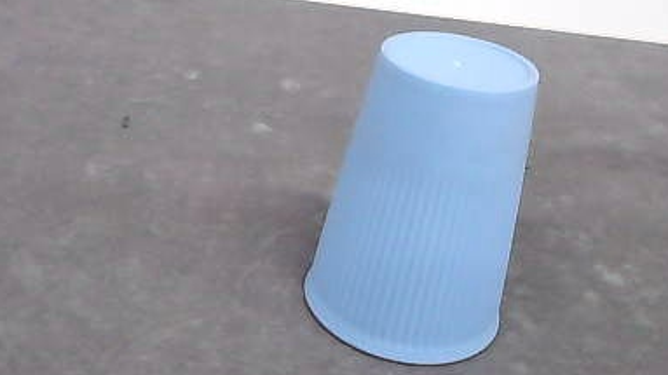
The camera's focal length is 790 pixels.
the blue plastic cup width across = 7 cm.
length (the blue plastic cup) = 13 cm.
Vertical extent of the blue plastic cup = 11 cm.
